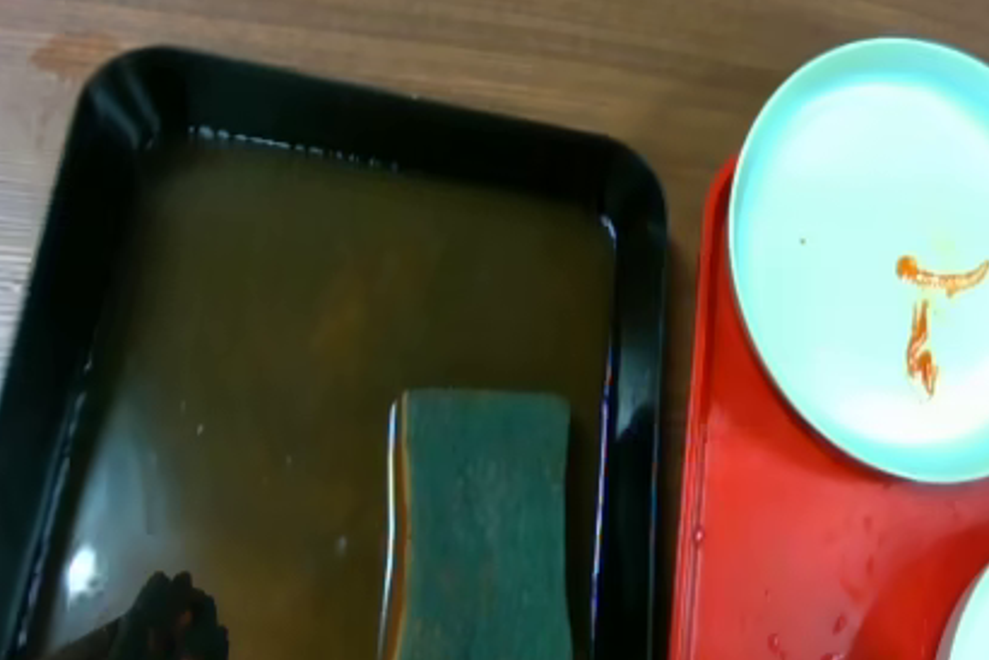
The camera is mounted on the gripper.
> which is closer to the gripper fingertips, the plate seen at x=905, y=162 or the tray seen at x=333, y=244?
The tray
> Toward the plate seen at x=905, y=162: does the green sponge go closer to the camera or farther from the camera?
Farther
> The green sponge stays where it is. Does the plate seen at x=905, y=162 need to be moved left or right to reach it?
Left
